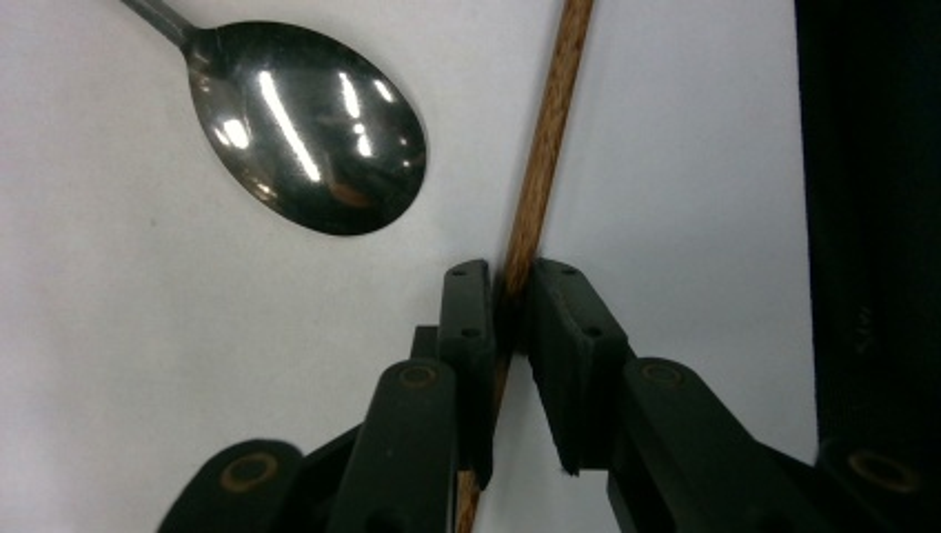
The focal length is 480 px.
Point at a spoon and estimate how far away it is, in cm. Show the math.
Location: (311, 127)
Opposite edges: (216, 152), (329, 39)
Apparent size = √((329 − 216)² + (152 − 39)²) = 160 px
Actual size ≈ 3.4 cm
Distance from the camera = focal length × actual size ÷ apparent size = 480 × 3.4 ÷ 160 = 10.2 cm
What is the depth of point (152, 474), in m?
0.12
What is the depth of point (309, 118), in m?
0.10
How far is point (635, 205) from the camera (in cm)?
10.5
